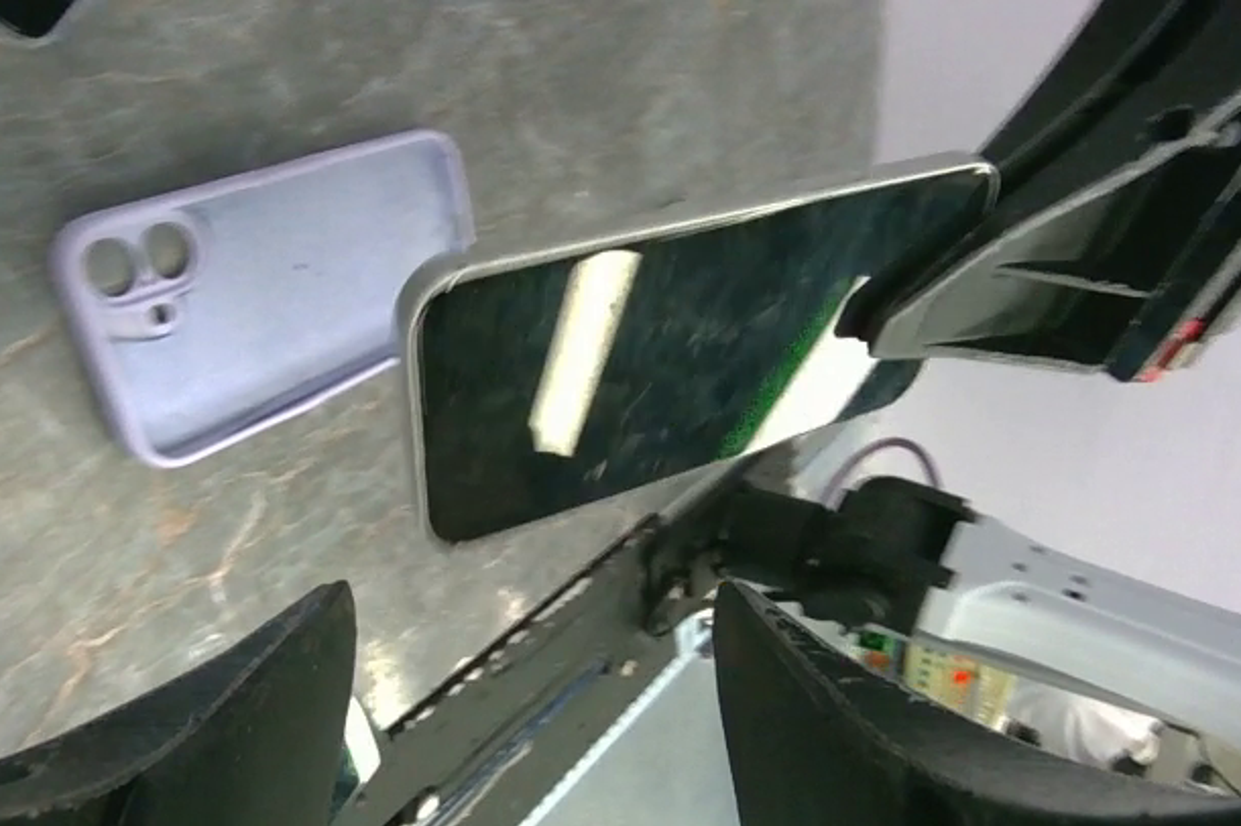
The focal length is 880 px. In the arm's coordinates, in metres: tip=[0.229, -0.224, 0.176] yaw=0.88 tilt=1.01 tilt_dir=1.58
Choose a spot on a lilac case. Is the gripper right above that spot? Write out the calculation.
Lilac case: at (228, 279)
Where the gripper would land: (79, 449)
Error right in the image ≈ 0.050 m
Error up in the image ≈ 0.044 m
Image right, in the arm's axes = (cos(yaw), sin(yaw)) = (cos(0.88), sin(0.88)) = (0.637, 0.771)
Image up, in the arm's axes = (-sin(yaw), cos(yaw)) = (-0.771, 0.637)
Move = error right × image right + error up × image up = 0.050 × (0.637, 0.771) + 0.044 × (-0.771, 0.637) = (-0.002, 0.067) m
Goal = tip + move = (0.229, -0.224) + (-0.002, 0.067) = (0.227, -0.157) m
Length of the move = √((-0.002)² + 0.067²) = 0.067 m
Lined up (within 0.02 m)? 0.067 ≥ 0.02, so no
